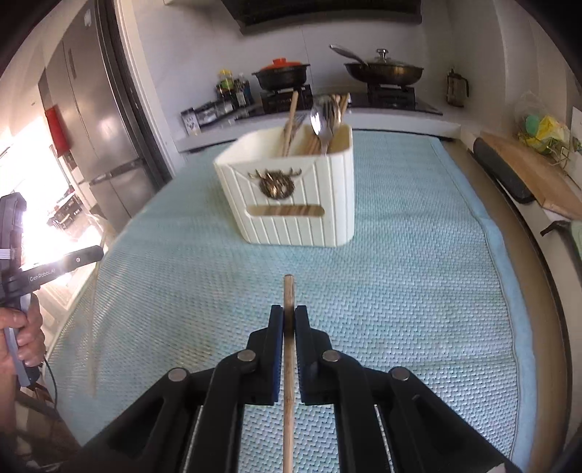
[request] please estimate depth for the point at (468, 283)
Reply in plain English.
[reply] 20.0 cm.
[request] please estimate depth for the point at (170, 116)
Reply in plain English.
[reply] 71.4 cm.
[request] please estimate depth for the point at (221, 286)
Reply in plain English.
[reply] 26.6 cm.
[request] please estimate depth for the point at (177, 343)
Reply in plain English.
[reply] 21.2 cm.
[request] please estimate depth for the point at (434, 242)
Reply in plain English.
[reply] 25.3 cm.
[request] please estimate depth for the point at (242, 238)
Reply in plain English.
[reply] 32.8 cm.
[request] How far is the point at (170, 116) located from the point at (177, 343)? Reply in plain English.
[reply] Approximately 86.4 cm.
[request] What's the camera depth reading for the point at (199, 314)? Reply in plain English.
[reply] Approximately 23.9 cm.
